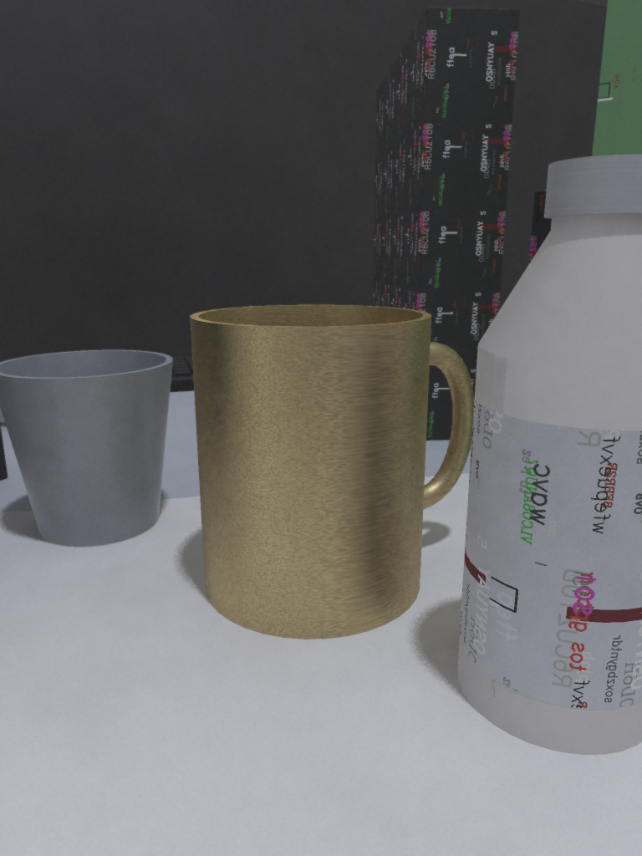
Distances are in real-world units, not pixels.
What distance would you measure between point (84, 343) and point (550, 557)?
35.64 inches

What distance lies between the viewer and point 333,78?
1.016 m

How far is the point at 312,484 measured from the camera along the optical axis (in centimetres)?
21.3

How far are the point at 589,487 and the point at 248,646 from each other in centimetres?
13.0

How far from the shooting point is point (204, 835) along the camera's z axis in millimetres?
152

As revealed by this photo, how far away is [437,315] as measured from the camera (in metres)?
0.446

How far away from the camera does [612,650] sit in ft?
0.549

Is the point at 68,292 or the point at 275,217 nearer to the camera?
the point at 68,292

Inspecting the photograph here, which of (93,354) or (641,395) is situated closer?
(641,395)

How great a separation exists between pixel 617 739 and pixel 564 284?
124 millimetres

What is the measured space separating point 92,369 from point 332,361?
0.190m

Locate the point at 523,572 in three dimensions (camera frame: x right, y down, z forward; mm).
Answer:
(54, 38, 170)

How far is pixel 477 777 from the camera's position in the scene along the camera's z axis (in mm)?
168

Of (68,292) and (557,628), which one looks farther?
(68,292)

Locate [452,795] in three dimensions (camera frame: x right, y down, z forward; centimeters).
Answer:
(3.4, 9.4, 16.3)

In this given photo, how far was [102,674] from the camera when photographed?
0.210 m

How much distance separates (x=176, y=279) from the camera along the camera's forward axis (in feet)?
3.243
